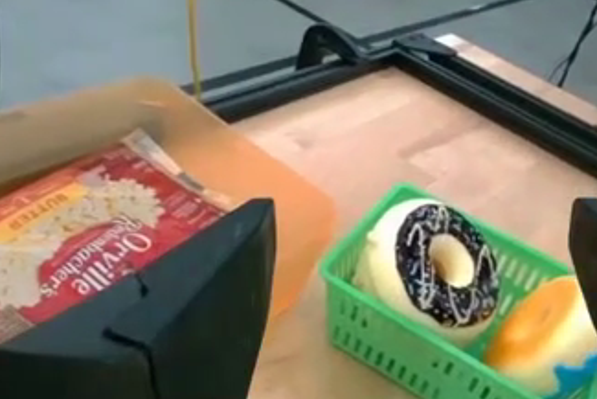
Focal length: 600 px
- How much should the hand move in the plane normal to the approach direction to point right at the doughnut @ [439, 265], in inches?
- 1.1in right and 5.2in down, roughly.
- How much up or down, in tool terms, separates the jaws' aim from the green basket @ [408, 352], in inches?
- About 6.6in down.
